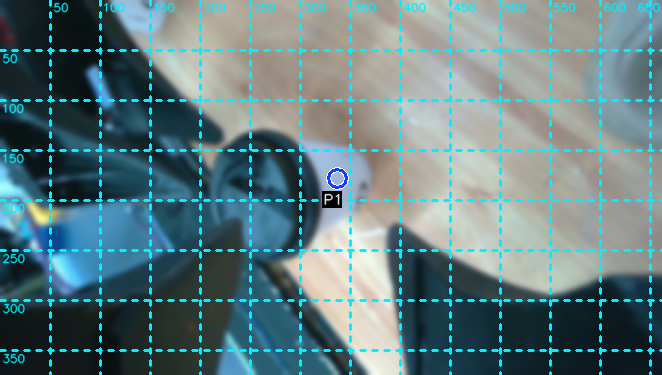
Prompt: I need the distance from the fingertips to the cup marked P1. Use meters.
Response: 0.09 m.

